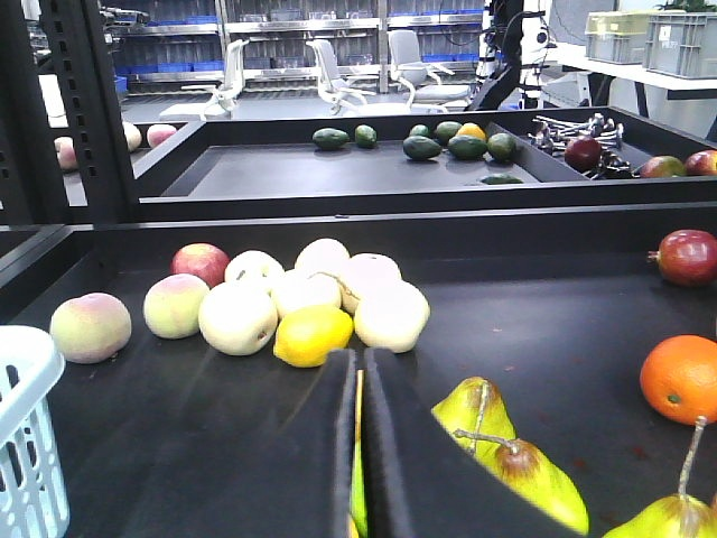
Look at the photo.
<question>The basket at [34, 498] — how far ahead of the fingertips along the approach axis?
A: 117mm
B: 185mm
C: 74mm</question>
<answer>B</answer>
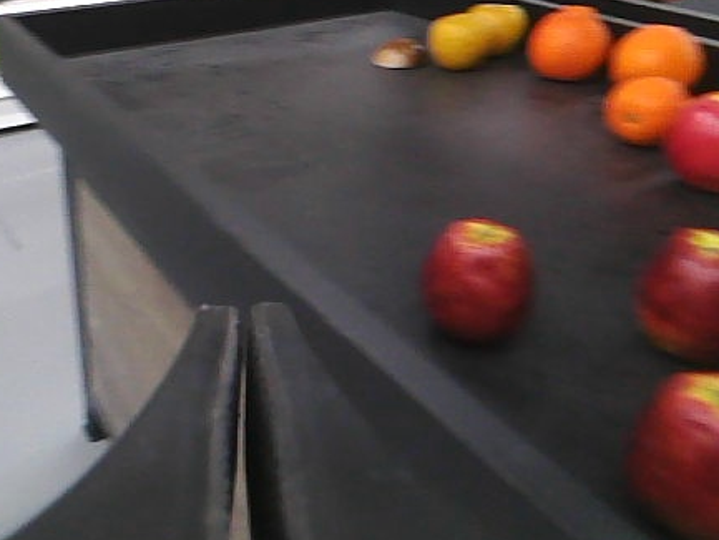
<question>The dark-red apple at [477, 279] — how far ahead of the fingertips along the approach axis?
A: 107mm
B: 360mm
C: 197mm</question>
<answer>B</answer>
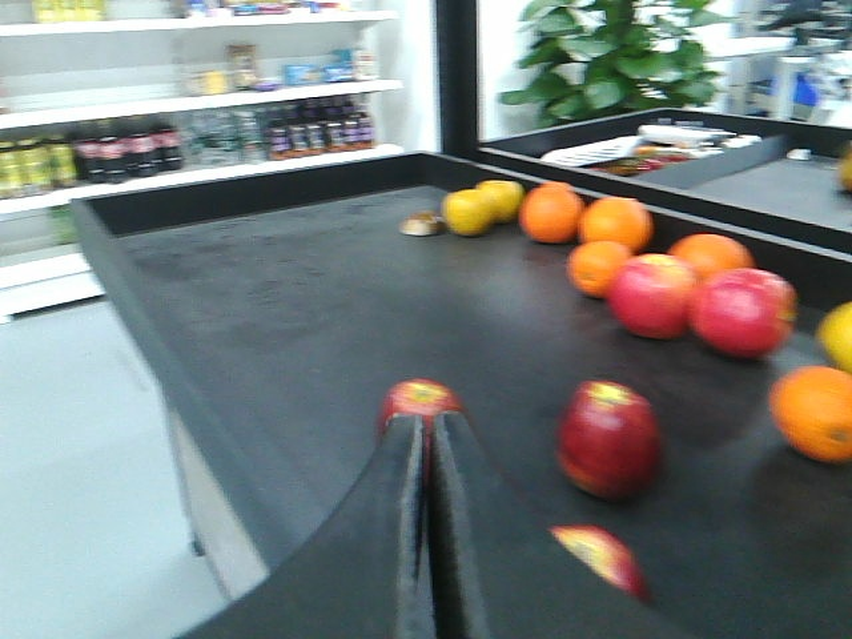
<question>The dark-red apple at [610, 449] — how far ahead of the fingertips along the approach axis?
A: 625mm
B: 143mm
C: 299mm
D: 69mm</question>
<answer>C</answer>
